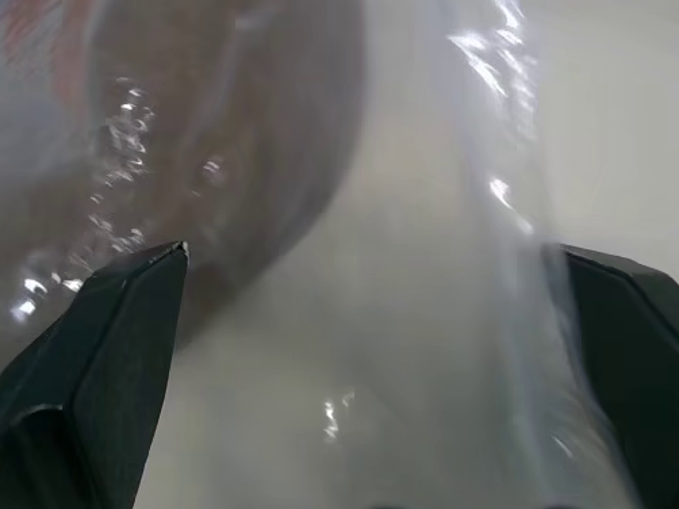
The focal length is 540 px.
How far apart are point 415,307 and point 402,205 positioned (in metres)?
0.03

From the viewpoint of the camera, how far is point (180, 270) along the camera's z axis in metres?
0.10

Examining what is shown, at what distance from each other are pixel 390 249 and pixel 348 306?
1.6 centimetres

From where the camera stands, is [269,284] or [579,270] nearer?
[579,270]

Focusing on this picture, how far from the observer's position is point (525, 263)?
10.5 cm

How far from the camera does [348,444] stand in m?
0.11

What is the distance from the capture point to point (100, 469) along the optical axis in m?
0.06

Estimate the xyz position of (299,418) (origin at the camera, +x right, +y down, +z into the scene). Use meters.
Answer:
(-0.009, 0.035, 0.114)

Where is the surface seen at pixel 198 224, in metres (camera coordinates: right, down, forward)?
(-0.032, -0.007, 0.119)

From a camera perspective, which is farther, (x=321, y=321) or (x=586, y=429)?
(x=321, y=321)

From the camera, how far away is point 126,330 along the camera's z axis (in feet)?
0.23

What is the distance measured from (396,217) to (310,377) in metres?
0.04

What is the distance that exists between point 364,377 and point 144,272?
0.05 m

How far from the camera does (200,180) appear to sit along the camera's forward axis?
122 millimetres

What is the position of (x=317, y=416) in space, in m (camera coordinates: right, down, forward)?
(-0.005, 0.034, 0.114)

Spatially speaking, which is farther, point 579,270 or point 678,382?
point 579,270

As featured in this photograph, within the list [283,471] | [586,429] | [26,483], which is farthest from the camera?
[283,471]

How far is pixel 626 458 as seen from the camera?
77 millimetres

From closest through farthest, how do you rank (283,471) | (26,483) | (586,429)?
(26,483) < (586,429) < (283,471)

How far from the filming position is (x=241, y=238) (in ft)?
0.39

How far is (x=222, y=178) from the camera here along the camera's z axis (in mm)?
123

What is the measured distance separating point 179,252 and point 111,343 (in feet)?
0.10

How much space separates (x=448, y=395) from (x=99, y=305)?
66 mm
